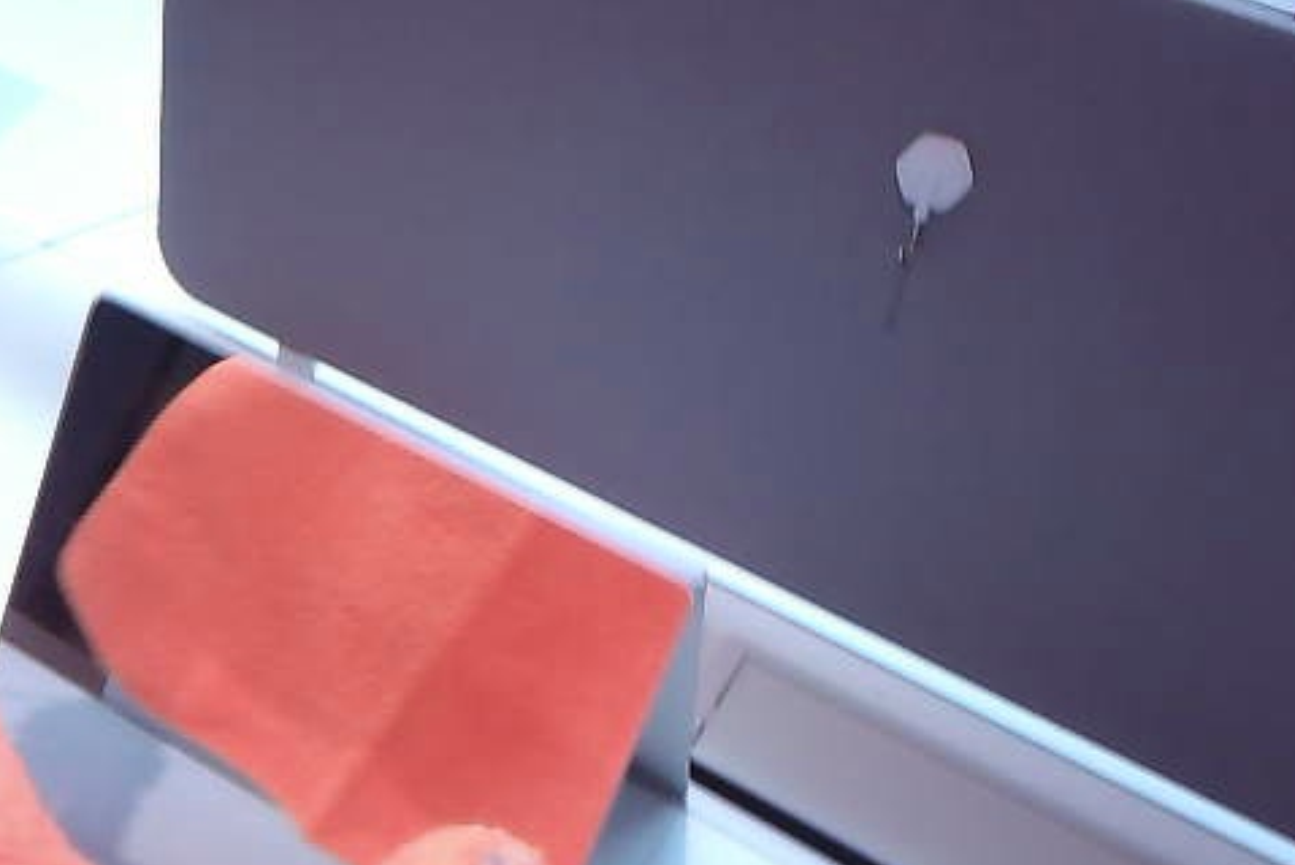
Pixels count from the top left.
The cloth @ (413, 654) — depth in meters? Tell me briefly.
Maybe 0.326 meters.
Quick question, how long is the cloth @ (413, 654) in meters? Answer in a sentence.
It measures roughly 0.168 meters.
